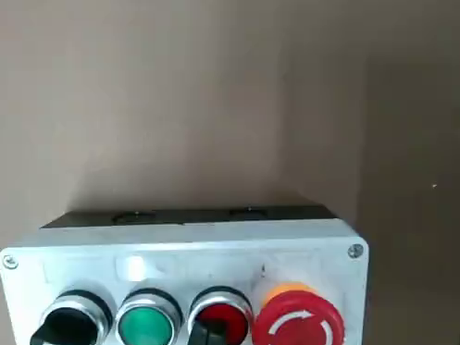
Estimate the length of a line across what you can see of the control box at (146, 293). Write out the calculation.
Physical size ~ 16.8 cm
Edges: (5, 297), (365, 287)
Size in pixels = sqrt((365 - 5)**2 + (297 - 287)**2) = 360 px
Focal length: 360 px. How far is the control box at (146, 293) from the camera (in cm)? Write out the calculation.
Depth = focal length * physical size / size in pixels = 360 * 16.8 / 360 = 16.8 cm
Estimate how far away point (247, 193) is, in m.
0.221
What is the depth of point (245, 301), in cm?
16.1
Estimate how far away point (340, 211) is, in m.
0.224
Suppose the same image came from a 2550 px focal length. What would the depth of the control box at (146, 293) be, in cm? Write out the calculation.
Depth = focal length * physical size / size in pixels = 2550 * 16.8 / 360 = 119.0 cm
